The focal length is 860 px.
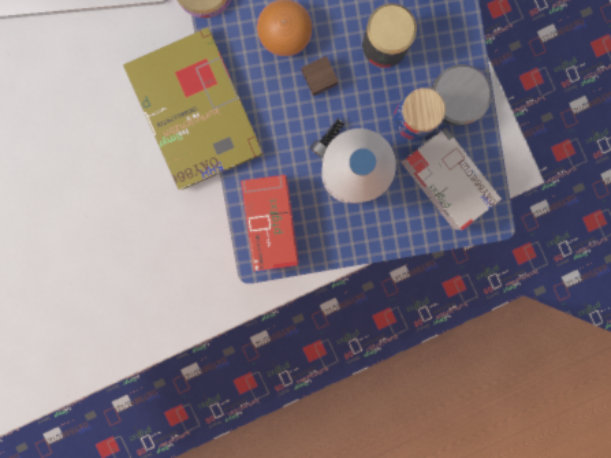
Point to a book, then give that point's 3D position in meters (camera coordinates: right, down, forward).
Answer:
(193, 108), at (-0.160, -0.171, 1.232)

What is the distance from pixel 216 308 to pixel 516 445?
479 mm

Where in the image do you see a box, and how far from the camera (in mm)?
(451, 179), 1186 mm

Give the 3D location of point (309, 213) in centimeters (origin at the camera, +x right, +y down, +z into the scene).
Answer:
(0.6, -2.2, 126.7)

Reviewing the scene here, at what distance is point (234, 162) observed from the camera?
4.047ft

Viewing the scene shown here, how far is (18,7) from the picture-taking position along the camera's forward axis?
1254 mm

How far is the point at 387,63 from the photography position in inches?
47.97

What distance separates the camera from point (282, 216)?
119.4 centimetres

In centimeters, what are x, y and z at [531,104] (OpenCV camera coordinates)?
(49.0, -27.0, 186.1)

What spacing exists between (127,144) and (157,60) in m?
0.131

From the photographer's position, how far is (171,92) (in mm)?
1232

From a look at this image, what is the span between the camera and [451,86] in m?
1.225

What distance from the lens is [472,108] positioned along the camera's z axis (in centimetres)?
122.5

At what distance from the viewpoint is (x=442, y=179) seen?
46.70 inches
